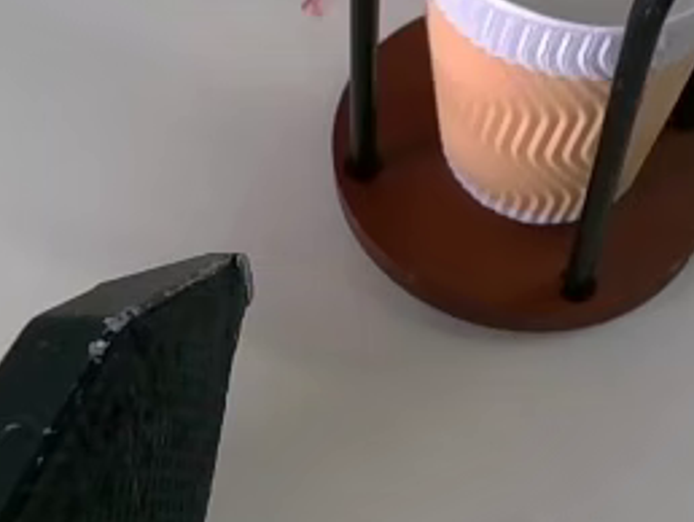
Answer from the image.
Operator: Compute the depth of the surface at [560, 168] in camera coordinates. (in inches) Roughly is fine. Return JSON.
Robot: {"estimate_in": 9}
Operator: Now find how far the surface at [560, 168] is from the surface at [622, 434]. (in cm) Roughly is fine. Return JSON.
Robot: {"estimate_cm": 7}
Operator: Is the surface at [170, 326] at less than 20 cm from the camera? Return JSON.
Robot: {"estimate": true}
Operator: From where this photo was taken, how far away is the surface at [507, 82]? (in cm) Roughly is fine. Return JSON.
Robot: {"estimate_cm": 21}
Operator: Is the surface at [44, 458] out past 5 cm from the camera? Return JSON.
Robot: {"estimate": true}
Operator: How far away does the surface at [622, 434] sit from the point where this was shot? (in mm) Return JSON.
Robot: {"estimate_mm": 247}
